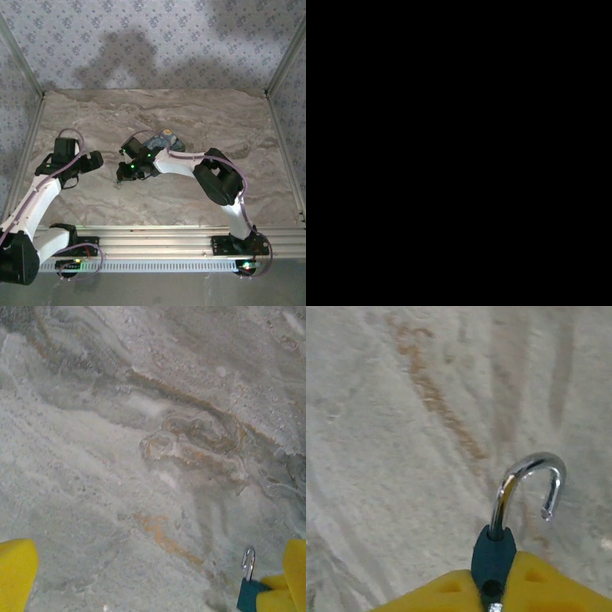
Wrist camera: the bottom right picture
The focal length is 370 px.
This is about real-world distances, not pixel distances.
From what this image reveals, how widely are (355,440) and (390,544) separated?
2.06 inches

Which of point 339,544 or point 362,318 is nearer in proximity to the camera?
point 362,318

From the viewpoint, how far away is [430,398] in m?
0.14

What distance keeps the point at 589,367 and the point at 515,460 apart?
38 millimetres

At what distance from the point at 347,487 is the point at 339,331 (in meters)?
0.08

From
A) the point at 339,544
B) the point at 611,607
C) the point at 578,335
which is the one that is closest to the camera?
the point at 611,607

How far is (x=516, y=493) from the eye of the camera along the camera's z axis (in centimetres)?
12.5

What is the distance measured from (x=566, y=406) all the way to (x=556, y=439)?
10 millimetres

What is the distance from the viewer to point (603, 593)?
0.11m

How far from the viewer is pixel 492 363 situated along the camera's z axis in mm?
121

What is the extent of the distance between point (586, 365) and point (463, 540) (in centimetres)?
8.1

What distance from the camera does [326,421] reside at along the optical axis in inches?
7.71

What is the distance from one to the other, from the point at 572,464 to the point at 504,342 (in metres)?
0.04

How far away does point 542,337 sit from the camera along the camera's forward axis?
0.11 metres

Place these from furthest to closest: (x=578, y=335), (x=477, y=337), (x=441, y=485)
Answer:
(x=441, y=485) → (x=477, y=337) → (x=578, y=335)

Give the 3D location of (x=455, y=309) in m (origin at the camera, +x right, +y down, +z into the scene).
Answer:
(-0.001, -0.052, 0.127)

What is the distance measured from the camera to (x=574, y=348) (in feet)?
0.33

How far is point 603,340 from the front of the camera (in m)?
0.10

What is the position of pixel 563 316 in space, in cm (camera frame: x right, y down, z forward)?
(3.0, -4.0, 10.2)

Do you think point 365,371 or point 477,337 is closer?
point 477,337

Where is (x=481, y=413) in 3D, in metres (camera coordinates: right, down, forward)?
(0.008, -0.016, 0.128)

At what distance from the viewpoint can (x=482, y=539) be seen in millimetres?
102

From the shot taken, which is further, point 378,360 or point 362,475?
point 362,475
